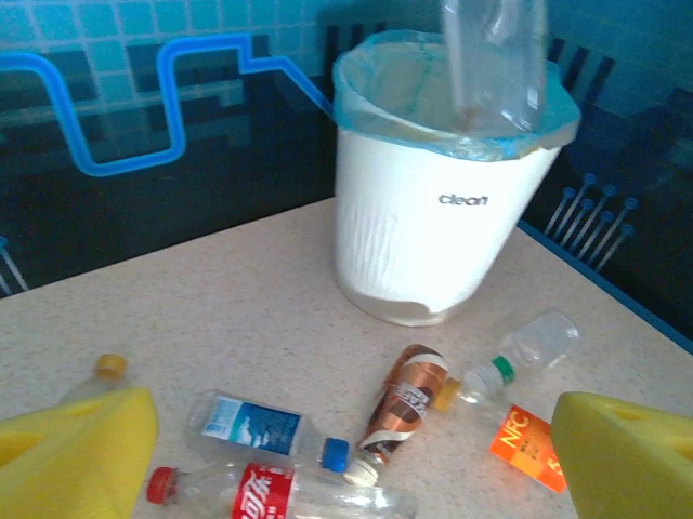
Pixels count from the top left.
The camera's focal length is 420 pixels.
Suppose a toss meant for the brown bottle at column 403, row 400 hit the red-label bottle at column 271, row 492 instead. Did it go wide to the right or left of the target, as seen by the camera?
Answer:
left
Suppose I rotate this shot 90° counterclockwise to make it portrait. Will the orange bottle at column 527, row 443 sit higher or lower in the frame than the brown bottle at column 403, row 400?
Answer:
higher
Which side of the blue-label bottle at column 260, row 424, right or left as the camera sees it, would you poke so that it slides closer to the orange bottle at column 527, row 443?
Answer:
left
